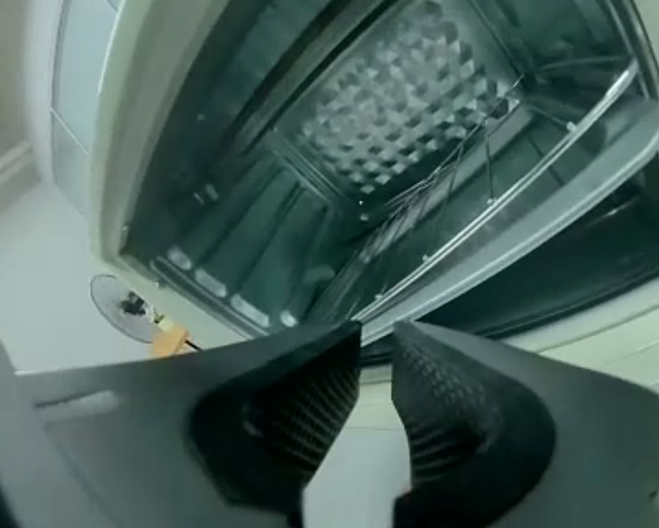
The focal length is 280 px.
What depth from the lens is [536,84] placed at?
0.600ft

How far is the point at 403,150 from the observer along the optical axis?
1.012 ft

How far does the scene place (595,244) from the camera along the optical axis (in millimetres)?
122

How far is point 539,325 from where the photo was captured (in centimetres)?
13.7

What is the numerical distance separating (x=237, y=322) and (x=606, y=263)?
0.928 ft

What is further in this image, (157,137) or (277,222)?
(277,222)

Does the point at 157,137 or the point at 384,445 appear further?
the point at 384,445

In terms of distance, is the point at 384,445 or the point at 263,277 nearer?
the point at 384,445

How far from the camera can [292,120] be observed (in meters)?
0.315

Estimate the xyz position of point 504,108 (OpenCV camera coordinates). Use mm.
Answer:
(185, -158, 225)

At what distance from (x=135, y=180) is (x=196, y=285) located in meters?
0.132

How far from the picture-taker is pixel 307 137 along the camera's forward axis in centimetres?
33.2

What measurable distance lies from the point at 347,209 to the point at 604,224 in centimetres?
32.0

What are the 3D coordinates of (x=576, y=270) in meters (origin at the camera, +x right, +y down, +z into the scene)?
(0.143, 0.013, 0.129)

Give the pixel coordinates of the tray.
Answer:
[560, 202]

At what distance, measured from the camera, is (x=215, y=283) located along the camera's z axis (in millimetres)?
258

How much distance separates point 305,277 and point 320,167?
0.151 m

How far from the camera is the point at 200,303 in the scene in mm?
247
